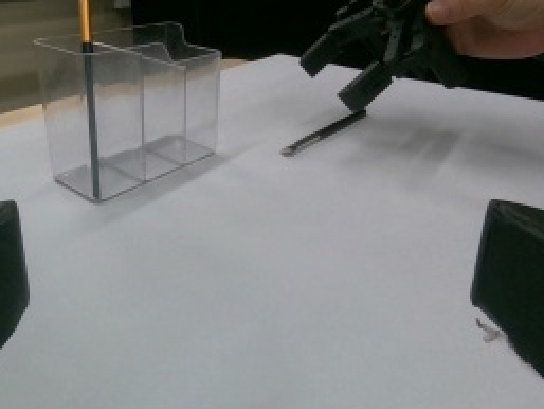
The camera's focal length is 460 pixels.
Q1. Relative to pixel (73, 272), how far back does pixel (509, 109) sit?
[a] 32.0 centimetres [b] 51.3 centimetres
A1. a

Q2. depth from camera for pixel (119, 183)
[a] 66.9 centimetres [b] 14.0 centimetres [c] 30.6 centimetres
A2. c

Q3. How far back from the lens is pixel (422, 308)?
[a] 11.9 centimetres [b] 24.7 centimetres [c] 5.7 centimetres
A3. b

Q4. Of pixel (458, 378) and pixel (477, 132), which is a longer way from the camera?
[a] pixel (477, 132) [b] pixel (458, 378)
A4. a

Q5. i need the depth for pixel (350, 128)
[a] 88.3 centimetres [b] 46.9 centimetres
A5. b

